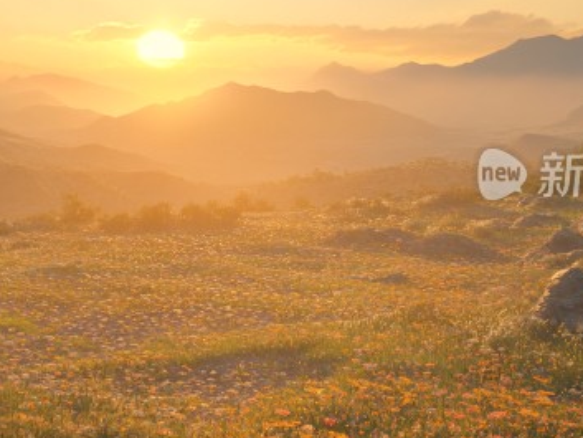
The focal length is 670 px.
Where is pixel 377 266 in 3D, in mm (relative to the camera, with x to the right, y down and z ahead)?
(3791, 2171, 32104)

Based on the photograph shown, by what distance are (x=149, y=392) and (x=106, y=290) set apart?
12.4 meters

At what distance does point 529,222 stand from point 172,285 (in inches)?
1057

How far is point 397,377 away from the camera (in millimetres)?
12657

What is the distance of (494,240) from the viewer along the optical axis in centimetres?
4020

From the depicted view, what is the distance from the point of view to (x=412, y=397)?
1044 cm

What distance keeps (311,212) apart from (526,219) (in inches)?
686

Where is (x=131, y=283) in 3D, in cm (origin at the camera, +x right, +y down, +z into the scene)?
(-617, 248, 2509)

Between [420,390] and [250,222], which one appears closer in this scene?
[420,390]

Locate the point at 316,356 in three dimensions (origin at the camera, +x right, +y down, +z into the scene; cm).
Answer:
(47, 302, 1526)

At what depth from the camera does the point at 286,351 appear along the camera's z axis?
1607 cm

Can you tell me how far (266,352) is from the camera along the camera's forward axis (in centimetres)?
1598

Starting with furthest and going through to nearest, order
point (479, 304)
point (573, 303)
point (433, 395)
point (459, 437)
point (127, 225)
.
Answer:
1. point (127, 225)
2. point (479, 304)
3. point (573, 303)
4. point (433, 395)
5. point (459, 437)

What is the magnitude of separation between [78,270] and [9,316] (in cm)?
862

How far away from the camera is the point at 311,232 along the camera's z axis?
4281 cm

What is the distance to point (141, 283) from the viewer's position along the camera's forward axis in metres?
25.1

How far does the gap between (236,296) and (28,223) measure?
91.2ft

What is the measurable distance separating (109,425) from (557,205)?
1857 inches

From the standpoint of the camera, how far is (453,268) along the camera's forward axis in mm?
31426

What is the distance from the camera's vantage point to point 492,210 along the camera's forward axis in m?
51.6

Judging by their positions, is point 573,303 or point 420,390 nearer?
point 420,390

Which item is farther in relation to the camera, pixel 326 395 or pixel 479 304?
pixel 479 304

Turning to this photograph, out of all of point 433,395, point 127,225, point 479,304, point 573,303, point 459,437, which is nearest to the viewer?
point 459,437
